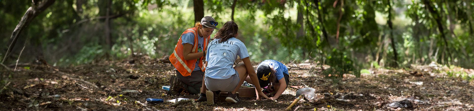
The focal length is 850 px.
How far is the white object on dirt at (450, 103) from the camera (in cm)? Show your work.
Edges: (436, 103), (461, 102)
True size ≈ 35.4 cm
Apparent size = √((461 - 436)² + (103 - 102)²) = 25 px
Distance = focal length · true size / apparent size = 850 · 35.4 / 25 = 1203.6 cm
